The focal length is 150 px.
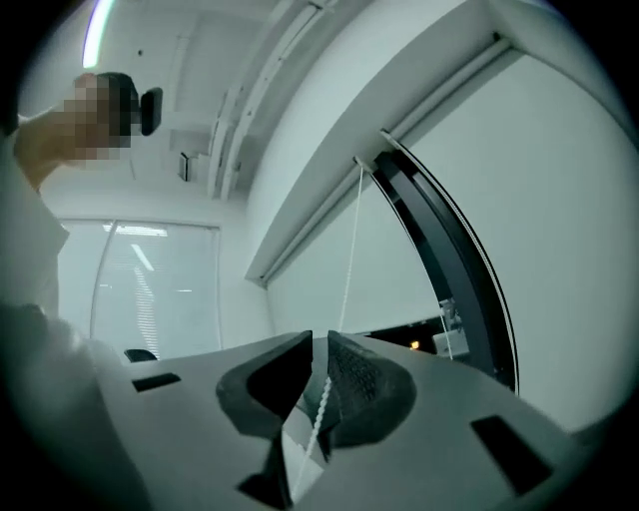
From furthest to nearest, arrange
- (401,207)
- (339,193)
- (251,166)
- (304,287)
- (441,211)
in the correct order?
(251,166)
(304,287)
(339,193)
(401,207)
(441,211)

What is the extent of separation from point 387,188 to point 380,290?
0.380 metres

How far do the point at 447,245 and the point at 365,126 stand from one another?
1.543 ft

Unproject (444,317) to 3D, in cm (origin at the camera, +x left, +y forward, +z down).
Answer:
(-33.5, 31.5, 16.1)

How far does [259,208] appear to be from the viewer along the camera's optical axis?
108.9 centimetres

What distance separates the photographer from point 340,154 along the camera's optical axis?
50.6cm

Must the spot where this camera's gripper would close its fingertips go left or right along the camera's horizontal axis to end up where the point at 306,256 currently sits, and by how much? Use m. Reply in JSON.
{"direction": "left", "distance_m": 0.064}

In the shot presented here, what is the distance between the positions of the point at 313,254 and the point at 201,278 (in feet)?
3.565

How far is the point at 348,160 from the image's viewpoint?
21.05 inches

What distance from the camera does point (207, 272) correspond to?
1185 mm

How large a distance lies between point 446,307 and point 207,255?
1697 millimetres

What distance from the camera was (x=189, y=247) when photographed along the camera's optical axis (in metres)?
1.185

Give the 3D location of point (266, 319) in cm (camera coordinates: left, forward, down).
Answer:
(47.0, 125.9, 56.3)

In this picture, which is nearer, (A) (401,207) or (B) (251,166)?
(A) (401,207)

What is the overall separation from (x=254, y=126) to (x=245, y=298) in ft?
6.474

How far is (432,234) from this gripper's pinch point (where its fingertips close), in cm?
45.7

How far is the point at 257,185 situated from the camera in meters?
1.342

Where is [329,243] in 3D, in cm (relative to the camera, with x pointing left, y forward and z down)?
(-5.4, 70.0, -6.7)

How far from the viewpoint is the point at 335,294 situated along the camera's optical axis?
649mm

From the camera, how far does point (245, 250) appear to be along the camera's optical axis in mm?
1436

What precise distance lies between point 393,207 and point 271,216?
61.8 centimetres

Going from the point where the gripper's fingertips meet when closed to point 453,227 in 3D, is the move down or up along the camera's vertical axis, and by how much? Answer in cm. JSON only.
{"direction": "up", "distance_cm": 14.2}

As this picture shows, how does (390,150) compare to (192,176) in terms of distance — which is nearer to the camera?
(390,150)

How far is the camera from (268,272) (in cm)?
127.6

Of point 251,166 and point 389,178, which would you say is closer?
point 389,178

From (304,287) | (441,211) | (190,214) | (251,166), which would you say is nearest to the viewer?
(441,211)

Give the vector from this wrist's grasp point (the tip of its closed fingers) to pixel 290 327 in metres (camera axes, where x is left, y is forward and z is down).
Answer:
(0.189, 0.872, 0.436)
